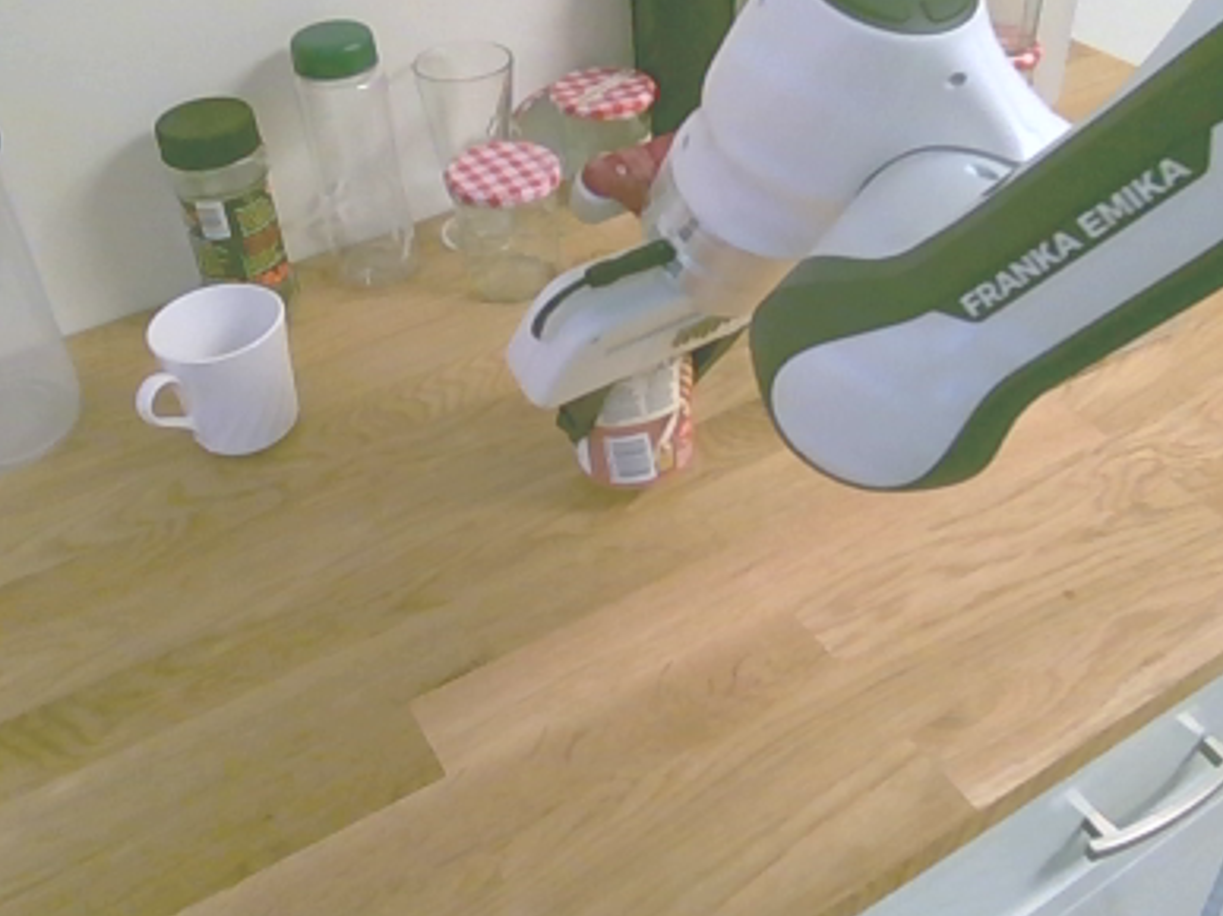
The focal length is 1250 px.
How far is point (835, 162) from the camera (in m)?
0.486
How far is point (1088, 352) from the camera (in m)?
0.382
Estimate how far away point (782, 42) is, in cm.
46.1
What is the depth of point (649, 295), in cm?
57.2
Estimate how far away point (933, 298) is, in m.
0.396
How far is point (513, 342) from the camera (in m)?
0.598
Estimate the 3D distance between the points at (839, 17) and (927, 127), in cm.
6.0
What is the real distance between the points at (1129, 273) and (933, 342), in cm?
6.6
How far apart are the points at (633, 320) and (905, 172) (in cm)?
14.9
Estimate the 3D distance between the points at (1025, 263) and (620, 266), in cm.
21.7
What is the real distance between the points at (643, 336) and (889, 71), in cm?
19.8
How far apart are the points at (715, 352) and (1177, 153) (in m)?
0.394
